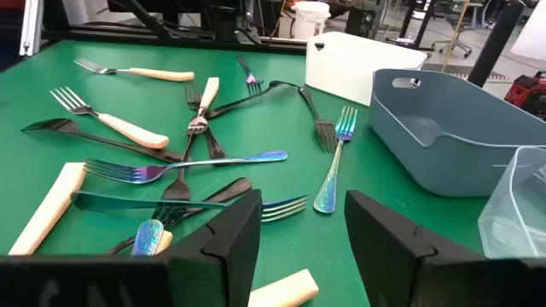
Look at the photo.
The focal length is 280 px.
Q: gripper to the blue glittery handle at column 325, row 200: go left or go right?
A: right
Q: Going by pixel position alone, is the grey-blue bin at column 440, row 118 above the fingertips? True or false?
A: true
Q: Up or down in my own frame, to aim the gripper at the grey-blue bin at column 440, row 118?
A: down
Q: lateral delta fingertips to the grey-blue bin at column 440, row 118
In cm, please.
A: 24.3cm right
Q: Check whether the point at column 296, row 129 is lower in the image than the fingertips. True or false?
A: false
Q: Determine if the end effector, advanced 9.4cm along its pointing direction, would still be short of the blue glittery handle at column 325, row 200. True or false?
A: true
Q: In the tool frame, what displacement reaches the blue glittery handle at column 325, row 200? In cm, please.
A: 3.6cm right, 8.0cm down, 14.0cm forward
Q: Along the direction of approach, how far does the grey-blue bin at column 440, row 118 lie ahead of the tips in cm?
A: 32.5cm
